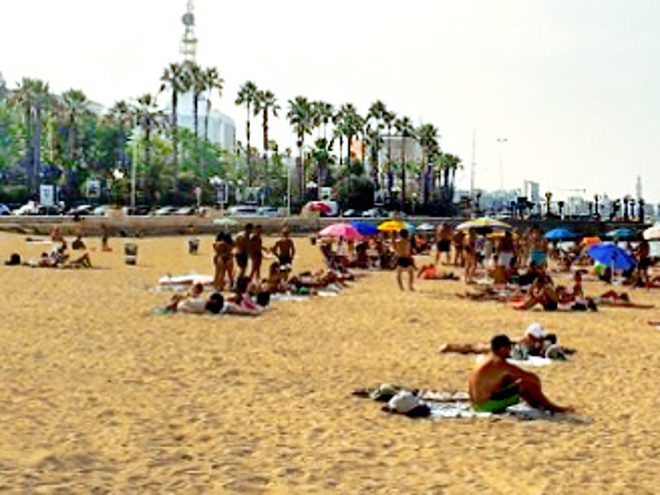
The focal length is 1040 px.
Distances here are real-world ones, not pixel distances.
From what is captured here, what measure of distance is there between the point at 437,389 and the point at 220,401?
2.29 m

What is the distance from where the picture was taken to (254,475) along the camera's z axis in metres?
6.95

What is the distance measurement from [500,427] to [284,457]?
6.83 ft

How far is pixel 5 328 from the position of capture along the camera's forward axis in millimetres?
14042

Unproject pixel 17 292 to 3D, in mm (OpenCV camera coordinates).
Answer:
(-5615, 817, 19317)

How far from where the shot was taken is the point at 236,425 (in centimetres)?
853

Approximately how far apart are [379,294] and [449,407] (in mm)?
12945

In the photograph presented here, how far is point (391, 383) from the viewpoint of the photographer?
1075 centimetres

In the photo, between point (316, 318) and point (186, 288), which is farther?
point (186, 288)

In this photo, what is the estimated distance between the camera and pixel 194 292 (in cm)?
1720

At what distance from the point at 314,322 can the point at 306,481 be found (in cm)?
951

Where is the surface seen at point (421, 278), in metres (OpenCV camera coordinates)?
(2.42, 0.82, 27.24)

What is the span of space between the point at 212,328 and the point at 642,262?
16490mm

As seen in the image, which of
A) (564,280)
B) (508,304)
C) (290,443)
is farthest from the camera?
(564,280)

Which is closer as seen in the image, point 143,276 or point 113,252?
point 143,276

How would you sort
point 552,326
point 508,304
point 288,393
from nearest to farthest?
point 288,393 < point 552,326 < point 508,304

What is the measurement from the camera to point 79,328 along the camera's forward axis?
47.3ft

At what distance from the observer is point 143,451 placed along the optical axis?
7541mm

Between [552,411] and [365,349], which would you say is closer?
[552,411]

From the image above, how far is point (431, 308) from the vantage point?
19437 millimetres

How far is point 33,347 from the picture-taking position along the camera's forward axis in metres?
12.5

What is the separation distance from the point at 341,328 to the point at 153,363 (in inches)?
180

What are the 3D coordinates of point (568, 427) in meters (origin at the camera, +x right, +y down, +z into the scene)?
(2.02, 1.53, 8.66)
